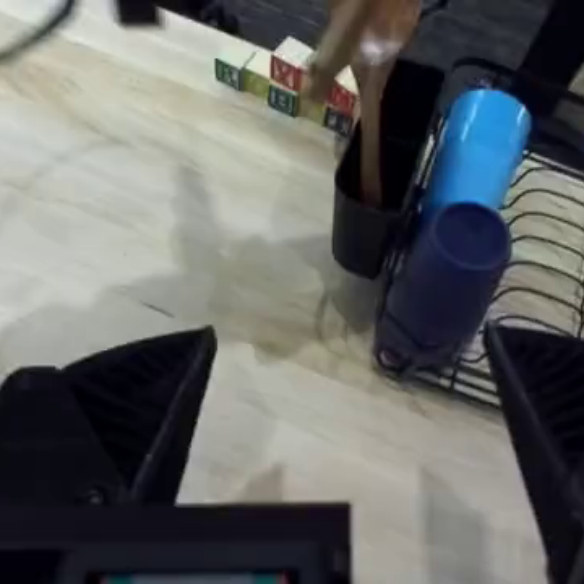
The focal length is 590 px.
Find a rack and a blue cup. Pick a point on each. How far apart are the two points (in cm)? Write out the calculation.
Rack: at (570, 294), depth ≈ 55.2 cm
Blue cup: at (484, 138), depth ≈ 49.9 cm
Offset across the image ≈ 16.1 cm
Depth offset = 55.2 - 49.9 = 5.3 cm
Straight-line distance = √(offset across the image² + depth offset²) = √(16.1² + 5.3²) = 16.9 cm
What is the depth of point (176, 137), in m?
0.558
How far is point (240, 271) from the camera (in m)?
0.506
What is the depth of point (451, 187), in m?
0.481
